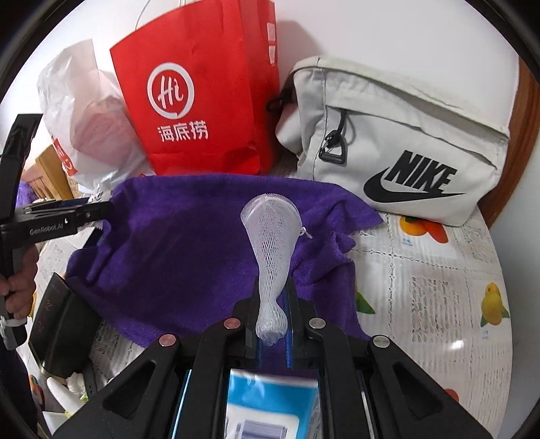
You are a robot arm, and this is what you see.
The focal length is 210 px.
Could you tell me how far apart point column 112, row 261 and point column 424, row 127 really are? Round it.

42 cm

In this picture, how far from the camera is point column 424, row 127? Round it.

16 cm

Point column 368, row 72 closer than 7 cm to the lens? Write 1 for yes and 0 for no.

0

